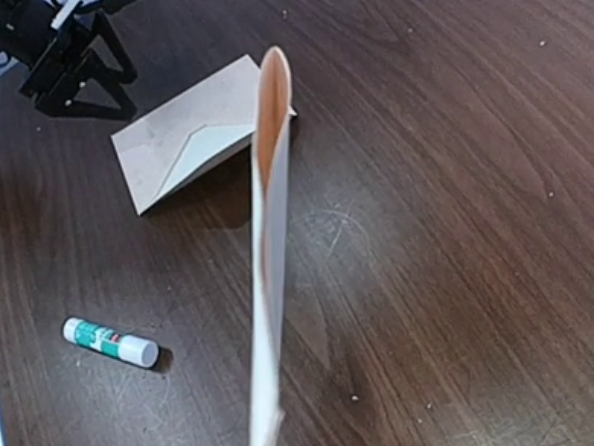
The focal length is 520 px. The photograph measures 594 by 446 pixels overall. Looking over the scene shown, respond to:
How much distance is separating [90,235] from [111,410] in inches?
6.51

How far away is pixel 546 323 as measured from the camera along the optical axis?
29.3 cm

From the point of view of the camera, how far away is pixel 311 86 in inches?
17.75

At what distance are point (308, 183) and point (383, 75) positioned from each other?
0.403 ft

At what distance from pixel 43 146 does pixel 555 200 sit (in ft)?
1.687

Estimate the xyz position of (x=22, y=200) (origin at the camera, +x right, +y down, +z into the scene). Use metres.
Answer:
(-0.292, -0.023, 0.497)

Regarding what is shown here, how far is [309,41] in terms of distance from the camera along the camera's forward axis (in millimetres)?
483

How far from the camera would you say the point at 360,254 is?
35.5 cm

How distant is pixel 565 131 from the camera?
13.87 inches

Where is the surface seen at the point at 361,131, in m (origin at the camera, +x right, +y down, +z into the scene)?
(0.052, -0.073, 0.408)

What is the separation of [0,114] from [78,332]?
0.406 m

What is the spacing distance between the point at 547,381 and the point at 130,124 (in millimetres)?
436

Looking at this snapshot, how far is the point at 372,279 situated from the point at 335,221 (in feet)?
0.178

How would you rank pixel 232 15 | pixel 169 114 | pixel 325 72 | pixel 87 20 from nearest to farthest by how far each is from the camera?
pixel 87 20 → pixel 325 72 → pixel 169 114 → pixel 232 15

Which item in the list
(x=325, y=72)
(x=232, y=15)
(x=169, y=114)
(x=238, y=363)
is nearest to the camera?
(x=238, y=363)

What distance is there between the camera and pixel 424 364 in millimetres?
304

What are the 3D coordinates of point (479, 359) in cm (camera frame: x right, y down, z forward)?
(11.2, 8.3, 29.5)

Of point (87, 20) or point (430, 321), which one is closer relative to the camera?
point (430, 321)

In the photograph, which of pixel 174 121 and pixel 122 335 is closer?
pixel 122 335

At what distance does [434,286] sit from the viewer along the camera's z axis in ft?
1.076

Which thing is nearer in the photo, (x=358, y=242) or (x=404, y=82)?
(x=358, y=242)

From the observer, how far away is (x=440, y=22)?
446 millimetres

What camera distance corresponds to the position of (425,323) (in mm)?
318
